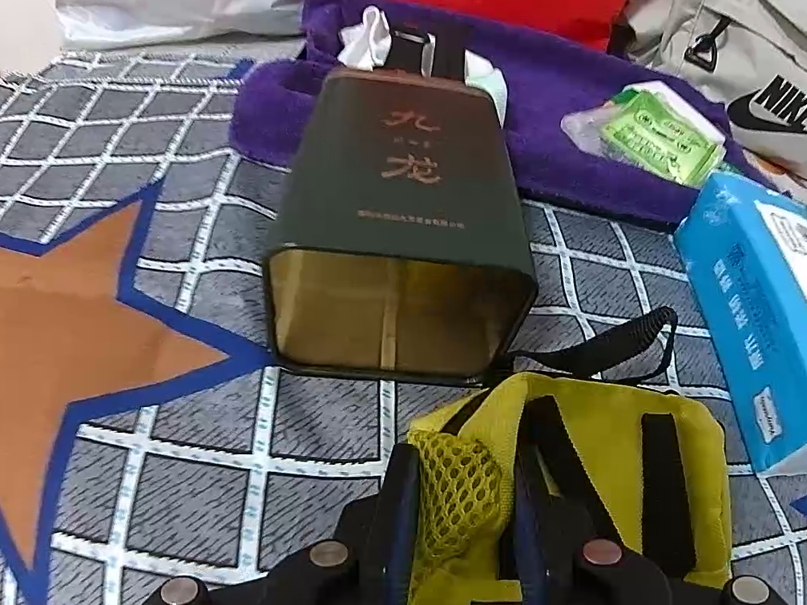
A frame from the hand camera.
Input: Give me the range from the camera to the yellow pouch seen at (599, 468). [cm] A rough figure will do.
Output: 14 centimeters.
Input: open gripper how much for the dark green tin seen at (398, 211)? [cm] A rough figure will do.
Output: 7 centimeters.
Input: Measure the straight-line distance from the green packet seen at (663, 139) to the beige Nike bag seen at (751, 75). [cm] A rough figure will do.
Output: 22 centimeters.
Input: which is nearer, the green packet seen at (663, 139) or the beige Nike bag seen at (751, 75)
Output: The green packet.
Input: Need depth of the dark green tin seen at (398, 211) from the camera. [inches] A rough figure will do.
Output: 5 inches.
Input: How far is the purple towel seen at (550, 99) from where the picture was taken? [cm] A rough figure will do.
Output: 35 centimeters.
